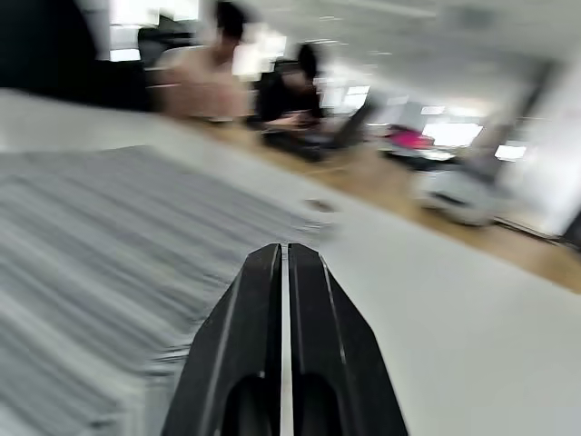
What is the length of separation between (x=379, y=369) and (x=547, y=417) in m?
0.222

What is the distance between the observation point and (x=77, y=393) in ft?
0.395

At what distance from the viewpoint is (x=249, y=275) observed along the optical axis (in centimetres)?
7.2

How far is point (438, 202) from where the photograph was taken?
1.974 feet

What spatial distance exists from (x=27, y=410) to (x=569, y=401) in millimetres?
331

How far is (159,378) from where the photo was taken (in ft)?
0.448

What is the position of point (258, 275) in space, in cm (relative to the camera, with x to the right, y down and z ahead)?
(-0.8, 1.1, 7.3)

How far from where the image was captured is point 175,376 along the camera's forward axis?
139 mm

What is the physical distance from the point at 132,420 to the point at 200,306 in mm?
75

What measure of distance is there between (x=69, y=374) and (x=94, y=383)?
0.042 ft

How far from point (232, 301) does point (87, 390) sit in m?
0.111

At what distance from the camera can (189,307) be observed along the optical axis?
0.599 feet

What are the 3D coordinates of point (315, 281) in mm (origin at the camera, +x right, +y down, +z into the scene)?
(7, 12, 70)

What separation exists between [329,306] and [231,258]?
189 millimetres

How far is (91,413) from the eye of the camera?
115mm

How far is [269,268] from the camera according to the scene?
0.075 m

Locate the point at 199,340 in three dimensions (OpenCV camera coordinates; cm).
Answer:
(-1.9, 2.3, 5.9)

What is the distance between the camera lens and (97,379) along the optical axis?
0.128 m
